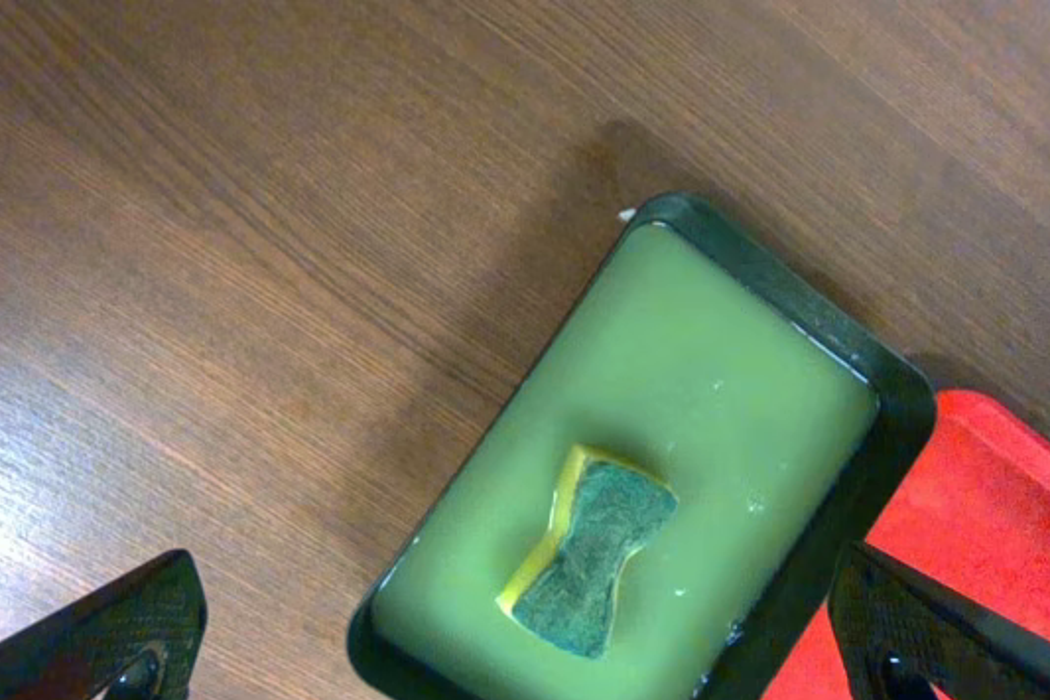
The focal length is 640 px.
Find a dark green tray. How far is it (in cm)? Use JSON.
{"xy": [398, 677], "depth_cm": 30.7}
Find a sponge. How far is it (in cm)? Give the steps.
Location: (613, 509)
Endpoints: (543, 639), (630, 466)
Apparent size = sqrt((630 - 543)^2 + (639 - 466)^2) = 194 px
Physical size ≈ 9.4 cm
Distance = focal length * physical size / apparent size = 640 * 9.4 / 194 = 31.0 cm
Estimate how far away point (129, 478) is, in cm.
30.6
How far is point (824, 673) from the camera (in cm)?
35.1
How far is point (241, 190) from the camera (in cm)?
31.5
